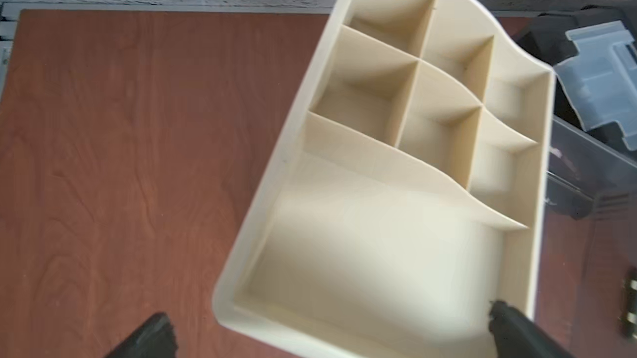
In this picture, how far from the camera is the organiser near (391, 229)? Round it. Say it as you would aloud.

Twenty centimetres

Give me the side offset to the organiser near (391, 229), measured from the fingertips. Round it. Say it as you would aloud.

Three centimetres right

